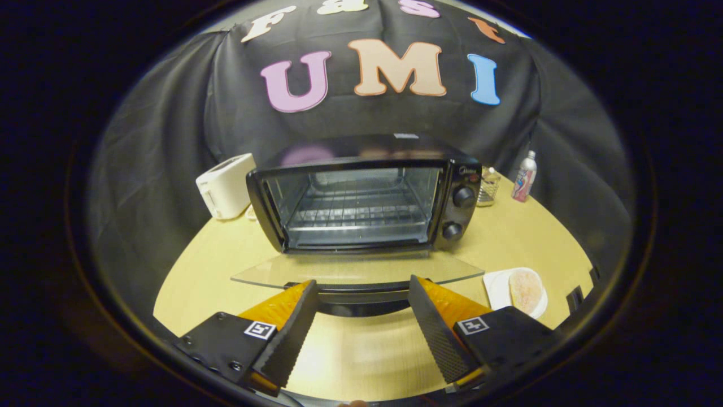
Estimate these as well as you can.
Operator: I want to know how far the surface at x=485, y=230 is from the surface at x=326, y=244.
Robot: It's about 34.1 cm.
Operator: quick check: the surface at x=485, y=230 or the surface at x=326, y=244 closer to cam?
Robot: The surface at x=326, y=244 is nearer the lens.
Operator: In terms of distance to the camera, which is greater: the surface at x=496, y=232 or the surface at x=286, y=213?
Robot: That's the surface at x=496, y=232.
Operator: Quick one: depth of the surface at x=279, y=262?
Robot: The depth is 31.1 cm.
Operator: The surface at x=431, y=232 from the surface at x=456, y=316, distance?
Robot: About 22.8 cm, straight-line.
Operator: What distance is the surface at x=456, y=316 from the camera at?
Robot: Roughly 7.6 cm.
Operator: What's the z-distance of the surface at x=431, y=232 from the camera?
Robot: 29.4 cm.
